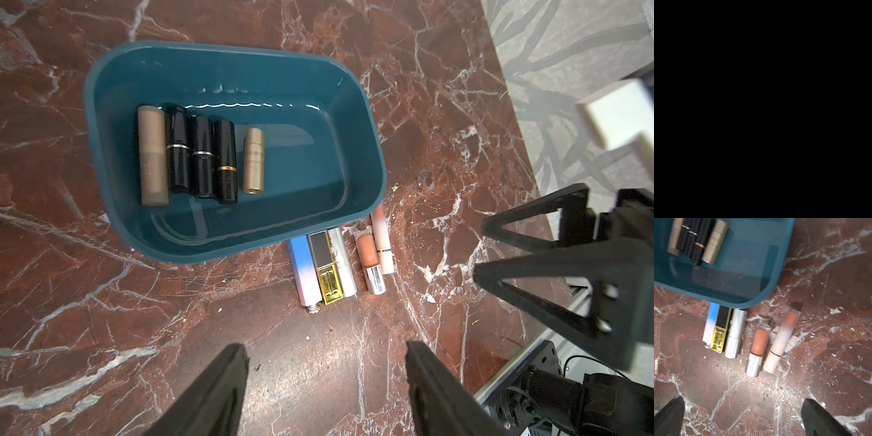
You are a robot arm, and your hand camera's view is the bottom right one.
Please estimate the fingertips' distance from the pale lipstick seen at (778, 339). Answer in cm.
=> 12.3
